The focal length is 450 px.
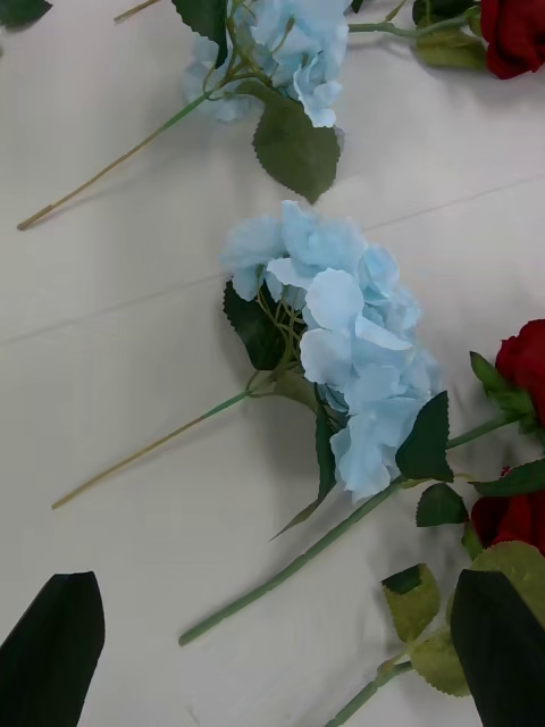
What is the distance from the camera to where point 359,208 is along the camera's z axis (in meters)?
0.327

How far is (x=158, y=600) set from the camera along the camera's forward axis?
0.917 ft

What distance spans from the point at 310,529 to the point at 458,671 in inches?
3.97

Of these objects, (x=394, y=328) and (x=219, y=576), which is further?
(x=219, y=576)

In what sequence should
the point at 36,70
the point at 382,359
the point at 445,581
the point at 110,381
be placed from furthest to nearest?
the point at 36,70
the point at 110,381
the point at 445,581
the point at 382,359

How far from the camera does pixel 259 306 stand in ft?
0.948

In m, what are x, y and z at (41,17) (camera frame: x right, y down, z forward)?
(-0.236, -0.364, 0.463)

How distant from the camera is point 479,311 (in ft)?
0.948

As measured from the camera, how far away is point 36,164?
40.6 centimetres

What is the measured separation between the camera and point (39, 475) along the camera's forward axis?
0.320m

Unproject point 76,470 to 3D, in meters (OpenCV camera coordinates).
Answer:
(-0.135, 0.075, 0.315)

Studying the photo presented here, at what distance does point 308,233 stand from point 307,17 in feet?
0.488

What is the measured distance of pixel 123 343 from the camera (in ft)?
1.100

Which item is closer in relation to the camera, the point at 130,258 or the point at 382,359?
the point at 382,359

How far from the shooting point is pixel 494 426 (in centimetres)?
26.3

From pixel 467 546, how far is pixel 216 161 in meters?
0.330

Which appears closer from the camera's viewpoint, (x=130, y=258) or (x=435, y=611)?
(x=435, y=611)

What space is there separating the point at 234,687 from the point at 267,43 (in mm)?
398

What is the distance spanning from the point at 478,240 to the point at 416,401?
14.8cm

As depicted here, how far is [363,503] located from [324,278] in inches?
5.55

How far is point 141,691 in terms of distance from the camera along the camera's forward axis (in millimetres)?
267

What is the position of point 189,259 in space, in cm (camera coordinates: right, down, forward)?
(-6.0, -8.1, 34.4)

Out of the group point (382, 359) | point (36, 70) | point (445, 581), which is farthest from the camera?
point (36, 70)
